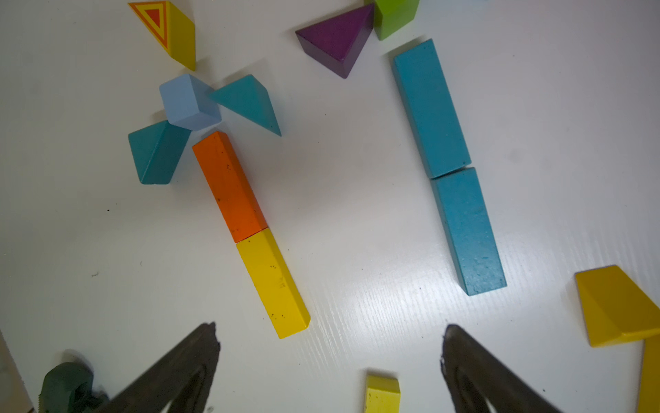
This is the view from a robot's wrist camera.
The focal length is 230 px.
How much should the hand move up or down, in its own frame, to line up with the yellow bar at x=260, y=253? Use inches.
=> down 1.5 inches
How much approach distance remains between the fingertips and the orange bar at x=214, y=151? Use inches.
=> approximately 5.4 inches
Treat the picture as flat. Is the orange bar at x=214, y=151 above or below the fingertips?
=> above
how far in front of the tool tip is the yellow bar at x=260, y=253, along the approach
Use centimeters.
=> approximately 10.1 centimeters
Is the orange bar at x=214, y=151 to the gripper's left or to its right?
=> left
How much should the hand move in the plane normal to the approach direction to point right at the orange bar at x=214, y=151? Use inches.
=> left 3.9 inches and up 1.5 inches
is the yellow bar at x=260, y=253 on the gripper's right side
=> no
